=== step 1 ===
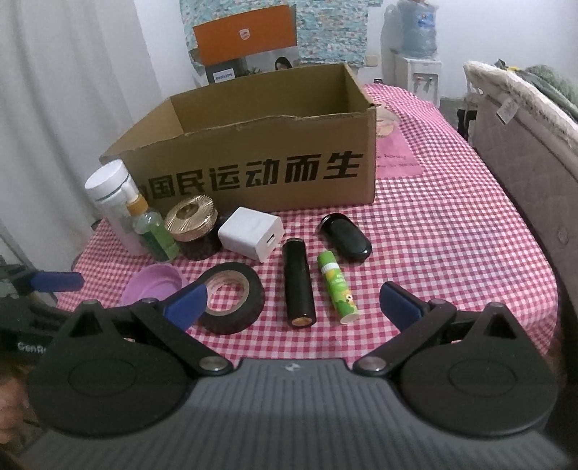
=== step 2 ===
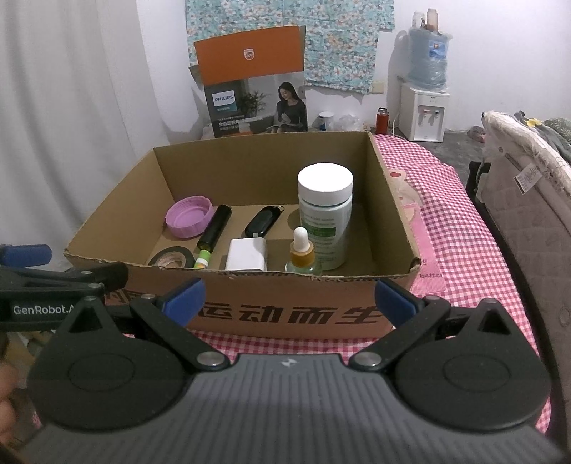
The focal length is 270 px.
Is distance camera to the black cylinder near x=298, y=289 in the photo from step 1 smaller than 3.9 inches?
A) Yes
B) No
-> B
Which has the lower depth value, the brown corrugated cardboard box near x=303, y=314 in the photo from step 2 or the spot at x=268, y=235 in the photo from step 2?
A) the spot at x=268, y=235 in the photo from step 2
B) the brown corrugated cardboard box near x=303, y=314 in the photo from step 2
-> B
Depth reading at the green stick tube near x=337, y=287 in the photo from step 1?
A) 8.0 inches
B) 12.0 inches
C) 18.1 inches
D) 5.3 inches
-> A
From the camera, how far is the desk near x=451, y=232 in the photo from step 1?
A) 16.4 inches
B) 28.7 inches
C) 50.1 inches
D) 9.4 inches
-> D
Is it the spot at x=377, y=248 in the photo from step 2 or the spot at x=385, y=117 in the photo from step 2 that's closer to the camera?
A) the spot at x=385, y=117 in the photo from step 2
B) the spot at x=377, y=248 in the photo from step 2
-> B
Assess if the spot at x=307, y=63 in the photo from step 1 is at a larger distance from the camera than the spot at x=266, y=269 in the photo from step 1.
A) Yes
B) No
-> A
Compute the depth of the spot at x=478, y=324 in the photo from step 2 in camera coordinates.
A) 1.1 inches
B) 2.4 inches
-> B
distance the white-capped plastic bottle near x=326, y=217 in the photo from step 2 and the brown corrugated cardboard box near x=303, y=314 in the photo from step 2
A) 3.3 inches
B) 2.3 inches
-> A
